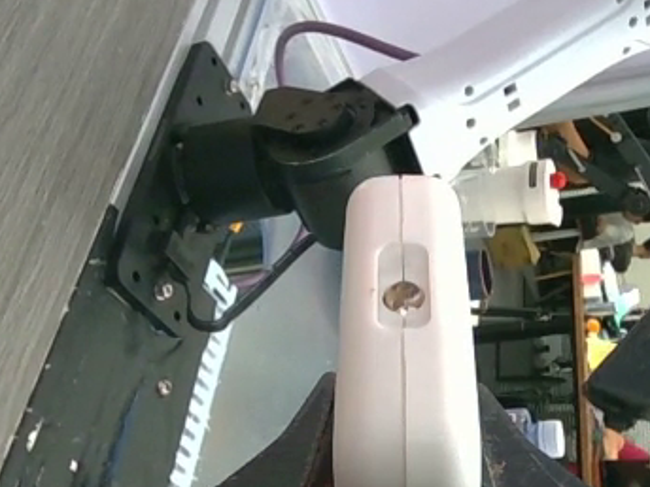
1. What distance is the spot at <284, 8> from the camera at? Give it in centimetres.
I'd say 66.2 cm.
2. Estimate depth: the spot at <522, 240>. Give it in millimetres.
That's 4933 mm.
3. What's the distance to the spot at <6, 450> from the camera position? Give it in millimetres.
Roughly 332 mm.
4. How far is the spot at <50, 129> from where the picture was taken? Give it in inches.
Close to 15.3 in.
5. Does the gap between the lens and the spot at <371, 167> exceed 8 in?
Yes
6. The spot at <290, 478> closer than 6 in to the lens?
Yes
